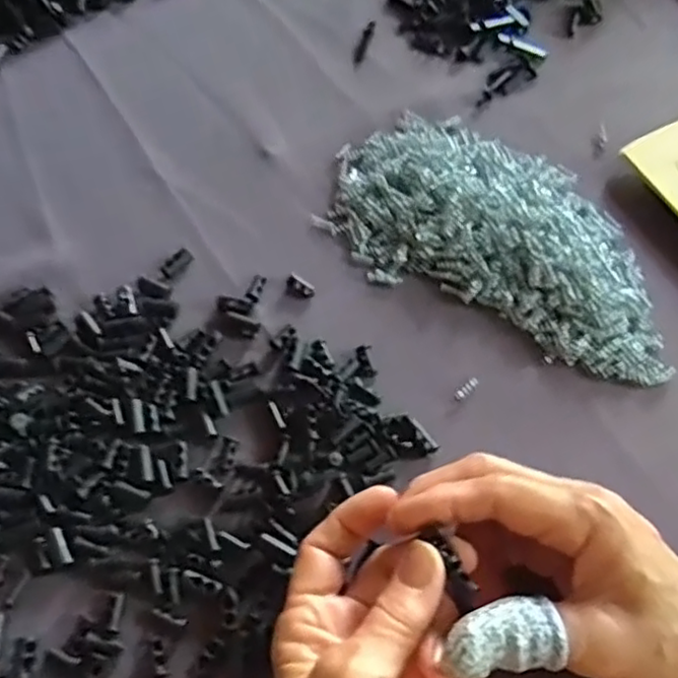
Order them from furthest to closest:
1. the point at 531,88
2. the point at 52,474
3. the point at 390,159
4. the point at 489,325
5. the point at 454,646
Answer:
the point at 531,88 > the point at 390,159 > the point at 489,325 > the point at 52,474 > the point at 454,646

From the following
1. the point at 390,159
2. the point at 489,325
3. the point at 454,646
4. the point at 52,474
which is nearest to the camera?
the point at 454,646

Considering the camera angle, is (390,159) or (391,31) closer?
(390,159)

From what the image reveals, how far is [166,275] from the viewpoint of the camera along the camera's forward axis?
376 mm

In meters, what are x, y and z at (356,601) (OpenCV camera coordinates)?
(0.007, 0.105, 0.274)

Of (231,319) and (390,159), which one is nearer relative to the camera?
(231,319)

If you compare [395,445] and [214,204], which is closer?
[395,445]

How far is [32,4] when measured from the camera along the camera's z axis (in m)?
0.47

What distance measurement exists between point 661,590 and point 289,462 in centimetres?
16.3

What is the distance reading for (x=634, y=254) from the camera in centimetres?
37.0

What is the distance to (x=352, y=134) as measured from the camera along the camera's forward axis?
426 mm

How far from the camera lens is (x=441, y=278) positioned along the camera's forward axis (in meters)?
0.37

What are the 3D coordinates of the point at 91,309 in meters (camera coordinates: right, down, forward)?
(-0.133, -0.016, 0.367)

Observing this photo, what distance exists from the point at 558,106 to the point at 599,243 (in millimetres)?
118

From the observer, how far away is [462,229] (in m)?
0.37

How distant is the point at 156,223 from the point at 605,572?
0.959 ft

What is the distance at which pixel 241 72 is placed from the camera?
0.45m

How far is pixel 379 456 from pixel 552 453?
0.08 metres

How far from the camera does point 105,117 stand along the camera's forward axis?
0.44 m

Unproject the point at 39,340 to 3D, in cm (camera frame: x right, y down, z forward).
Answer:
(-15.7, 0.1, 35.7)

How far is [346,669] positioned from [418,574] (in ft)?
0.14

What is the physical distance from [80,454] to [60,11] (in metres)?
0.33

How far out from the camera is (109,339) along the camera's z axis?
14.01 inches
